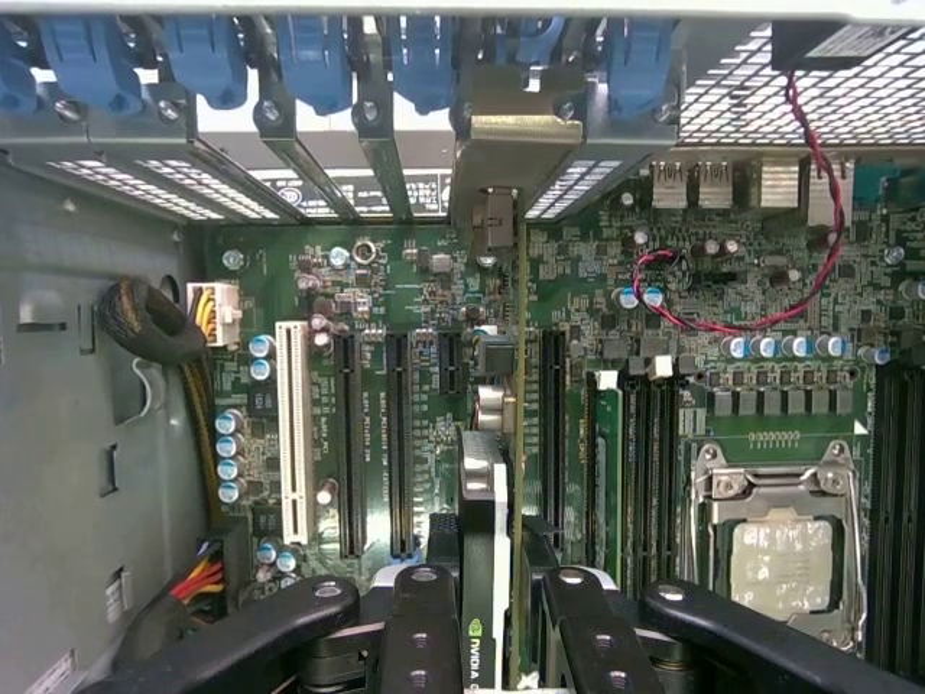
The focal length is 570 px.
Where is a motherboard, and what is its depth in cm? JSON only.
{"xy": [708, 459], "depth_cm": 23.6}
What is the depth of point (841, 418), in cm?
23.8
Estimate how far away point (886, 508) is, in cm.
23.9
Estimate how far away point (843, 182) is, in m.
0.203
